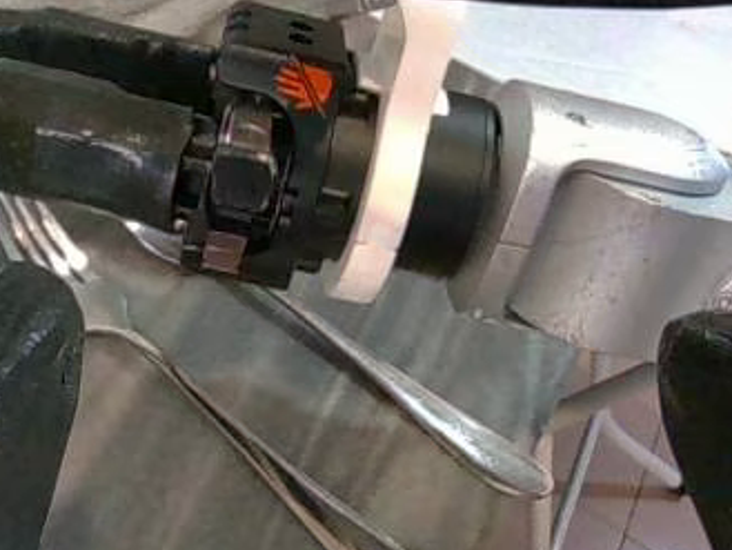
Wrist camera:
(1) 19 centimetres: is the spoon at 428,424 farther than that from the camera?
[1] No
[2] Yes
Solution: [2] Yes
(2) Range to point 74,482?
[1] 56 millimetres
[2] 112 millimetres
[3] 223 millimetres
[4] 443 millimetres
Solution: [3] 223 millimetres
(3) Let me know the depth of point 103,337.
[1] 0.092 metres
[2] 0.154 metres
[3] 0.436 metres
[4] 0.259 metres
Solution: [4] 0.259 metres
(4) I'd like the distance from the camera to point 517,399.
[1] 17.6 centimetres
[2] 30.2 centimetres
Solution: [2] 30.2 centimetres
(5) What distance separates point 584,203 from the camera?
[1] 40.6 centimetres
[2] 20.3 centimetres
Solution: [2] 20.3 centimetres
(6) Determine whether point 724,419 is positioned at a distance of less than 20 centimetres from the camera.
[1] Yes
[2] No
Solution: [1] Yes
